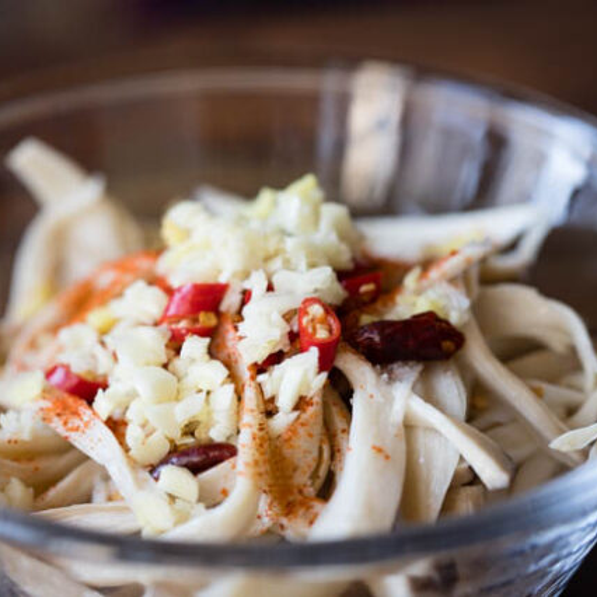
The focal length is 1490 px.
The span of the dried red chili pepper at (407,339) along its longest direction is 2 cm.
